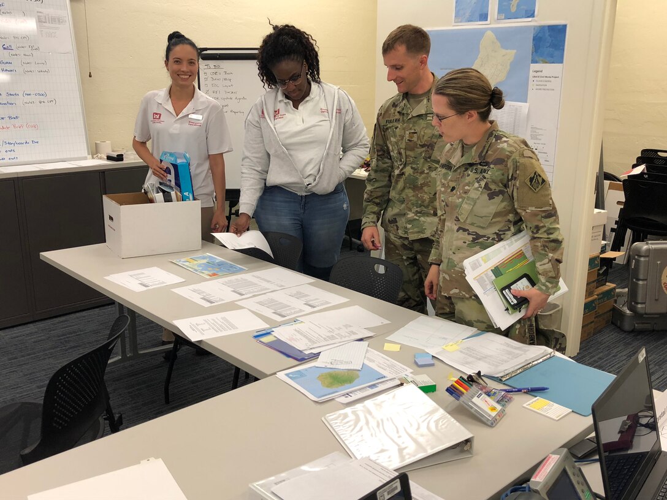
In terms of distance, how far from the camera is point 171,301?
2260 millimetres

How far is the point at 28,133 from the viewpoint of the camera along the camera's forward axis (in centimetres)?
396

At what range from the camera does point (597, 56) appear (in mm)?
2881

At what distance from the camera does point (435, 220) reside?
8.68 feet

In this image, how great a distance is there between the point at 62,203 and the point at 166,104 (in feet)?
4.01

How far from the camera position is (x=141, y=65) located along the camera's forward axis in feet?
15.3

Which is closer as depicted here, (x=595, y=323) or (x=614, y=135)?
(x=595, y=323)

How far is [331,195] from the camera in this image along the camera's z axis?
2957 millimetres

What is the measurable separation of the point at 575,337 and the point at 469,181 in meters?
1.87

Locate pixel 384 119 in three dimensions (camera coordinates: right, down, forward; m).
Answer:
(0.23, -0.59, 2.70)

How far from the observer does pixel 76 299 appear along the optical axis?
4082 mm

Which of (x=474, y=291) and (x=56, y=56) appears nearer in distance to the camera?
(x=474, y=291)

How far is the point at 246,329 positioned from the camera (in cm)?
202

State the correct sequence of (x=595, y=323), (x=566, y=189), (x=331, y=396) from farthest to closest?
1. (x=595, y=323)
2. (x=566, y=189)
3. (x=331, y=396)

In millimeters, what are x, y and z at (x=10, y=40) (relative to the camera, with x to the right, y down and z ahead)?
(-2049, -1326, 3820)

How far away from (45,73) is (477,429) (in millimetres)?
3743

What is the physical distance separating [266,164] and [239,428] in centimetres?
172

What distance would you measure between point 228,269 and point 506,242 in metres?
1.25

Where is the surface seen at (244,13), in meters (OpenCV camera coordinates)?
(-0.76, -2.04, 5.20)

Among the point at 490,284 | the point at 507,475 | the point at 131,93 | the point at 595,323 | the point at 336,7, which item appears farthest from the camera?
the point at 336,7

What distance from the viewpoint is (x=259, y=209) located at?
302 cm

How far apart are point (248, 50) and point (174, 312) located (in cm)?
350

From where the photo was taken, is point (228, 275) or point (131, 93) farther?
point (131, 93)
